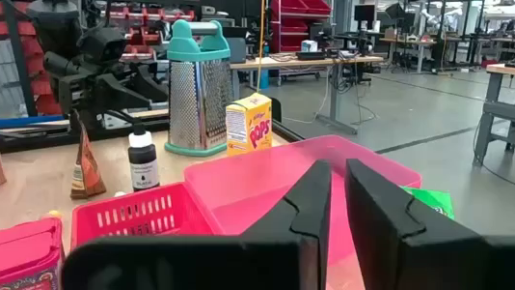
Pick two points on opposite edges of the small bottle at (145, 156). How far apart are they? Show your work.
True size ≈ 3.2 cm
Endpoints: (130, 158), (155, 155)
Size in the image = √((155 − 130)² + (158 − 155)²) = 25 px
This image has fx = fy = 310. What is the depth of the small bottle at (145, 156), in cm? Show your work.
Distance from the camera = focal length × true size / size in the image = 310 × 3.2 / 25 = 39.7 cm
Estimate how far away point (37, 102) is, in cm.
222.0
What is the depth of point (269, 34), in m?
4.974
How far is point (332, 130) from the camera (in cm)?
334.4
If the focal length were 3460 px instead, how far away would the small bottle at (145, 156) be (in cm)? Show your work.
Distance from the camera = focal length × true size / size in the image = 3460 × 3.2 / 25 = 442.9 cm
